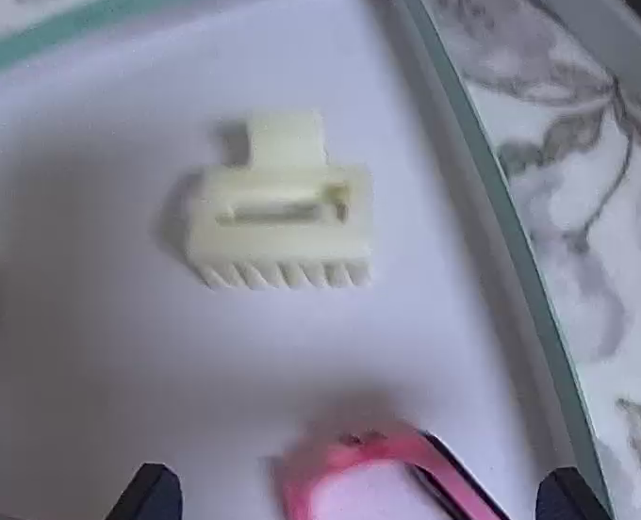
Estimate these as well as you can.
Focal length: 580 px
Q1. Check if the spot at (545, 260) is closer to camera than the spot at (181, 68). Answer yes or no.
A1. yes

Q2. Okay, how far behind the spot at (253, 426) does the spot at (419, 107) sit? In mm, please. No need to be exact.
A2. 35 mm

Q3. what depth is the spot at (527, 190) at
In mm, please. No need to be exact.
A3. 194 mm

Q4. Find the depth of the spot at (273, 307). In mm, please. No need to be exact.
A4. 184 mm

